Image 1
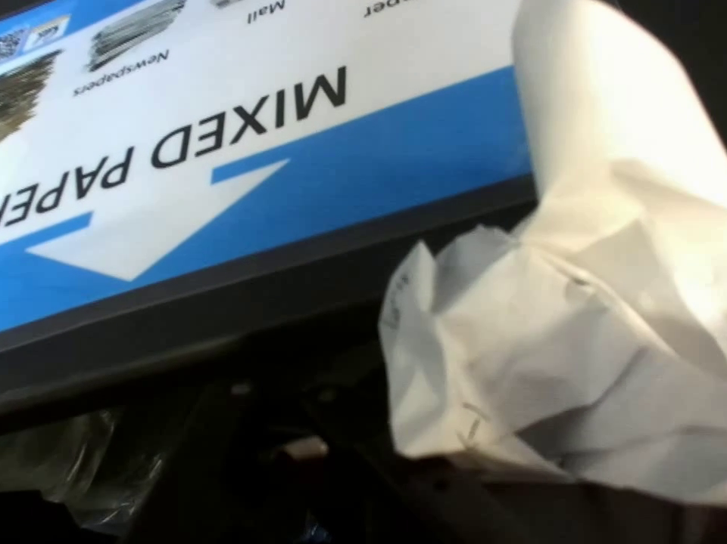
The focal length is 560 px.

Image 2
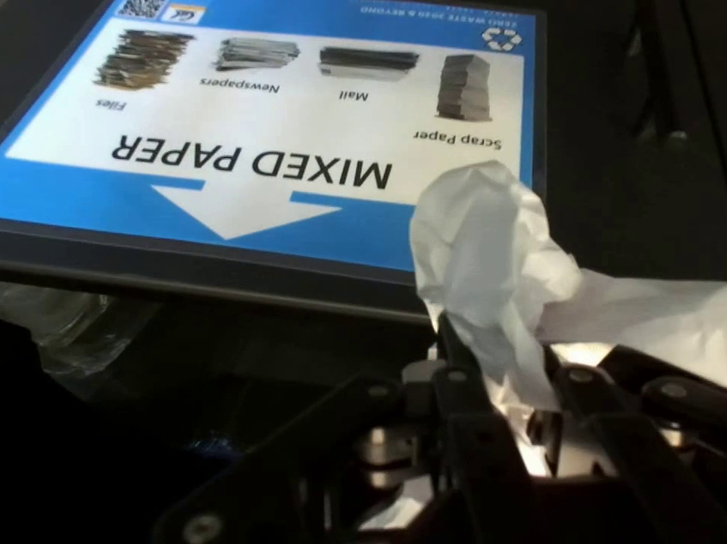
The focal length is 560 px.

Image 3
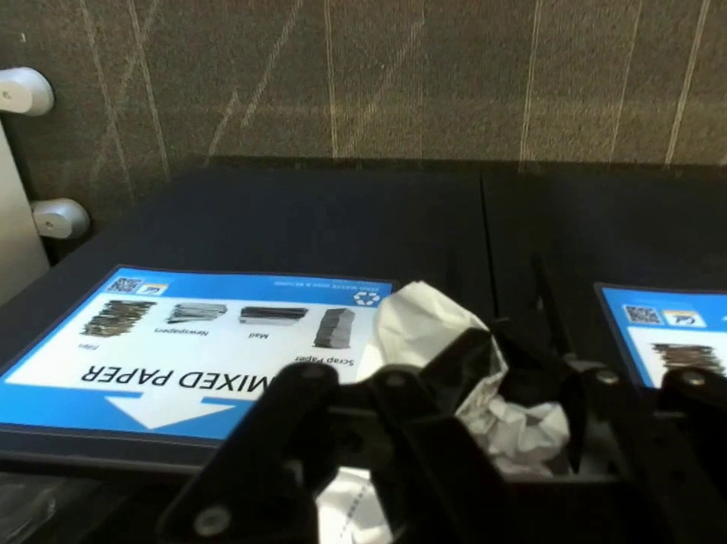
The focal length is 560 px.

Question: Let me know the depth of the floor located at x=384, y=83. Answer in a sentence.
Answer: The floor located at x=384, y=83 sits about 85.1 cm away.

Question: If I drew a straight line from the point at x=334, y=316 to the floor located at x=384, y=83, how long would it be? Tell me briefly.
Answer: roughly 49.6 cm

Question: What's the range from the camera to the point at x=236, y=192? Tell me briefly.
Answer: 77.0 cm or so.

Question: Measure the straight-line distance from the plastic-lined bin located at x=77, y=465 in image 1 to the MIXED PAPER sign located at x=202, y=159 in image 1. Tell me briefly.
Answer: Estimated: 21.0 cm.

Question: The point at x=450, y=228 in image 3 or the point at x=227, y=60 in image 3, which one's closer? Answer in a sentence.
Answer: The point at x=450, y=228 in image 3 is closer.

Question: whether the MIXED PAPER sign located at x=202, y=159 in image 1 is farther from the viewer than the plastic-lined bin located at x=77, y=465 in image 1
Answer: no

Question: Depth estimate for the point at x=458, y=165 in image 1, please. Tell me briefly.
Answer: About 13.8 cm.

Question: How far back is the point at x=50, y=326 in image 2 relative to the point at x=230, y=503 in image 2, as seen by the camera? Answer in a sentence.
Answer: Depth difference is 29.4 cm.

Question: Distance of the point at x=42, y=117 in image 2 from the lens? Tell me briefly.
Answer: Around 31.4 cm.

